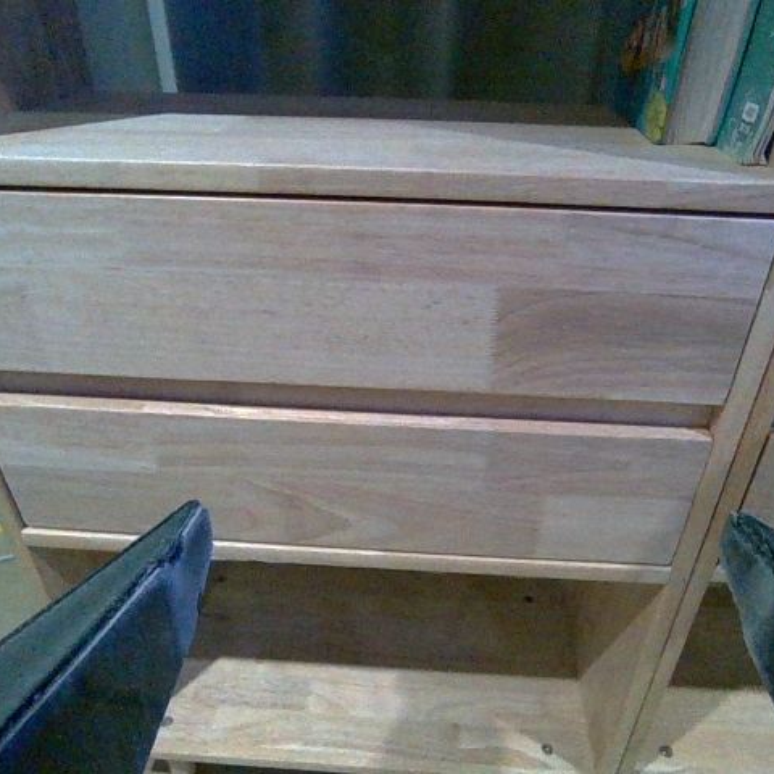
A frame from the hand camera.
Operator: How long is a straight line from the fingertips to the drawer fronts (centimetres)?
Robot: Around 33.0 centimetres, I'd say.
